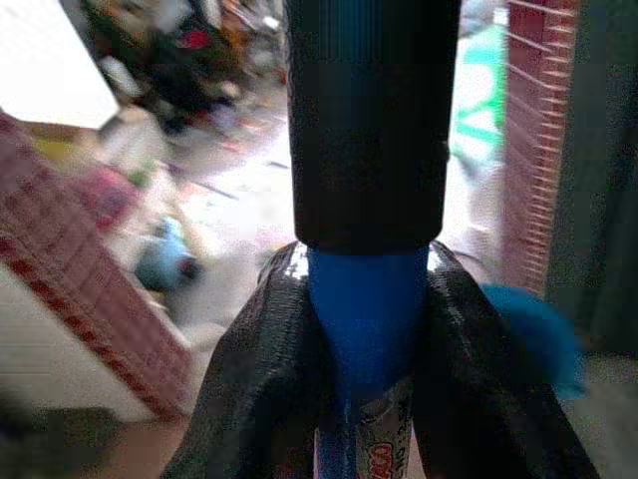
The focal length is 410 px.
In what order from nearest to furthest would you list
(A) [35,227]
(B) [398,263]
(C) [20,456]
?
(B) [398,263] → (A) [35,227] → (C) [20,456]

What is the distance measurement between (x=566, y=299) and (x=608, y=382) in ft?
0.60

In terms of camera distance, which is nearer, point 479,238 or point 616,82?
point 616,82

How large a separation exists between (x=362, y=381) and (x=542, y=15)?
653 millimetres

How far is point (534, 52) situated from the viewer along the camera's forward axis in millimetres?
596

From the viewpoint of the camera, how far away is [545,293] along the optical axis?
843 mm

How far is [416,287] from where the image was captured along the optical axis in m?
0.06

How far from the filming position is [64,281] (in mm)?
743

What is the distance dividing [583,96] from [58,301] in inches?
36.32

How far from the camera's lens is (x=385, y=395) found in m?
0.07

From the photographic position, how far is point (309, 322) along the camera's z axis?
0.207 ft

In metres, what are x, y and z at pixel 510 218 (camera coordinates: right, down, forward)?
(0.391, -0.033, 0.837)

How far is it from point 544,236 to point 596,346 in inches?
13.20

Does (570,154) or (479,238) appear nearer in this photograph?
(570,154)

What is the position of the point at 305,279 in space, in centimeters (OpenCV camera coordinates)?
(-0.2, 0.8, 7.0)

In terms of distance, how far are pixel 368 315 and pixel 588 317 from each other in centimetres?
99.0

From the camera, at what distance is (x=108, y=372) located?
2.889 feet

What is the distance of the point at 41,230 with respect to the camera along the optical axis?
71.8cm

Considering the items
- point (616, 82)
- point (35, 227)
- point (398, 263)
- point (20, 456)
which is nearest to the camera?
point (398, 263)

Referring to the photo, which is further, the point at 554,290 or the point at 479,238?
the point at 479,238

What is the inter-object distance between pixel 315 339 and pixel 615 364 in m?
1.04

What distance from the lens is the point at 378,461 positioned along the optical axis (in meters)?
0.09

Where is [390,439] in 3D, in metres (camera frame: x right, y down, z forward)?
(0.014, 0.042, 0.084)
